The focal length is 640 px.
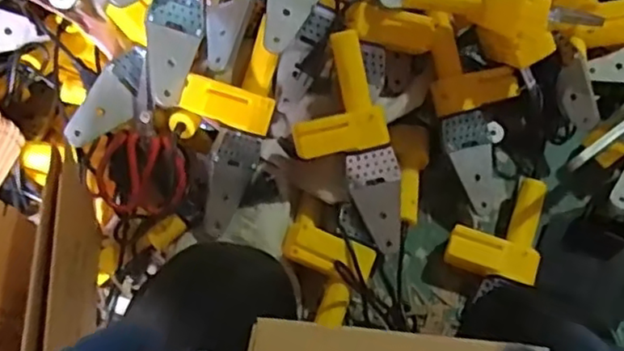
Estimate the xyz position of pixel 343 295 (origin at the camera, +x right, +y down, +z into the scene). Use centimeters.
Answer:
(3.8, 14.8, 78.9)

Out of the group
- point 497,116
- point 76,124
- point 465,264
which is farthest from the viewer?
point 497,116

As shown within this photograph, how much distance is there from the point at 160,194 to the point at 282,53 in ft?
0.769

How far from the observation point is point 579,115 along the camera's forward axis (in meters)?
0.858

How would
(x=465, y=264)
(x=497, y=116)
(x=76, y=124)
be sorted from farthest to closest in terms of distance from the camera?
1. (x=497, y=116)
2. (x=465, y=264)
3. (x=76, y=124)

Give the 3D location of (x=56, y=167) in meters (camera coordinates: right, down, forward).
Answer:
(-0.261, -0.008, 0.654)

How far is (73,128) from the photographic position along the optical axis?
741mm

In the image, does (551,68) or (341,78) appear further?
(551,68)

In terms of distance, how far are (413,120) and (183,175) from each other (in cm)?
33.1

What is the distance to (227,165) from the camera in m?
0.796

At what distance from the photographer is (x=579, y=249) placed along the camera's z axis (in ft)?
2.770

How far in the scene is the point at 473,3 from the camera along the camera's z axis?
761 mm

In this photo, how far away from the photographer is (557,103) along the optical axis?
2.852 ft

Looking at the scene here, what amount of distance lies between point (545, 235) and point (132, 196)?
0.548m

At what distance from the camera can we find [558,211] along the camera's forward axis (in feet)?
2.886

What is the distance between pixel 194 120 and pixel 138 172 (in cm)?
9.5

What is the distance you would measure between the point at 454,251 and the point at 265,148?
278 mm

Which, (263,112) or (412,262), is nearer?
(263,112)

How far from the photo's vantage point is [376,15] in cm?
80.5

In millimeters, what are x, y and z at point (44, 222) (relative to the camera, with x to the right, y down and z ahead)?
(-255, 45, 608)

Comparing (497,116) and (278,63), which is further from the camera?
(497,116)

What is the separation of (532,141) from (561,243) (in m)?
0.163

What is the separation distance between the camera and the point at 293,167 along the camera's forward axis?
0.865m
